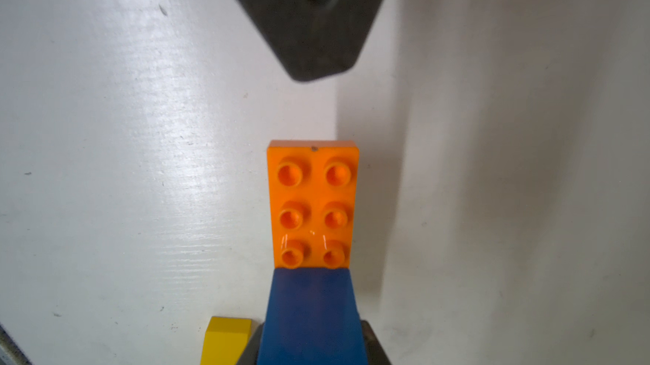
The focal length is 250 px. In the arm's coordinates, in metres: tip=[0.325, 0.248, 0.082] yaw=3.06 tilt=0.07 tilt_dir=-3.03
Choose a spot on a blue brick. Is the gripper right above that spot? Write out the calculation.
Blue brick: pixel (311, 325)
Going straight down, the gripper lands at: (307, 340)
Error right in the image ~ 0.002 m
Error up in the image ~ 0.018 m
Image right, in the arm's axes = (cos(yaw), sin(yaw)) = (cos(3.06), sin(3.06)) = (-0.997, 0.082)
Image up, in the arm's axes = (-sin(yaw), cos(yaw)) = (-0.082, -0.997)
Move = error right * image right + error up * image up = 0.002 * (-0.997, 0.082) + 0.018 * (-0.082, -0.997) = (-0.003, -0.018) m
Target = tip + move = (0.325, 0.248) + (-0.003, -0.018) = (0.322, 0.230) m
Distance to move = sqrt((-0.003)**2 + (-0.018)**2) = 0.018 m
Lined up (within 0.02 m)? 0.018 < 0.02, so yes
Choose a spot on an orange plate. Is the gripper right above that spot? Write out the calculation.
Orange plate: pixel (314, 198)
Going straight down, the gripper lands at: (307, 340)
Error right in the image ~ 0.004 m
Error up in the image ~ 0.047 m
Image right, in the arm's axes = (cos(yaw), sin(yaw)) = (cos(3.06), sin(3.06)) = (-0.997, 0.082)
Image up, in the arm's axes = (-sin(yaw), cos(yaw)) = (-0.082, -0.997)
Move = error right * image right + error up * image up = 0.004 * (-0.997, 0.082) + 0.047 * (-0.082, -0.997) = (-0.008, -0.047) m
Target = tip + move = (0.325, 0.248) + (-0.008, -0.047) = (0.317, 0.201) m
Distance to move = sqrt((-0.008)**2 + (-0.047)**2) = 0.048 m
Lined up (within 0.02 m)? 0.048 >= 0.02, so no
